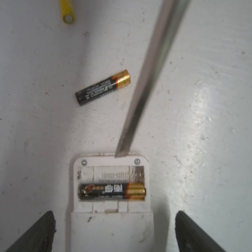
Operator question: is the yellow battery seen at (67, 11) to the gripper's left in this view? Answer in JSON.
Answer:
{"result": true}
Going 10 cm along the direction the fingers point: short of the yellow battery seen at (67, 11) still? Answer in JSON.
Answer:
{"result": false}
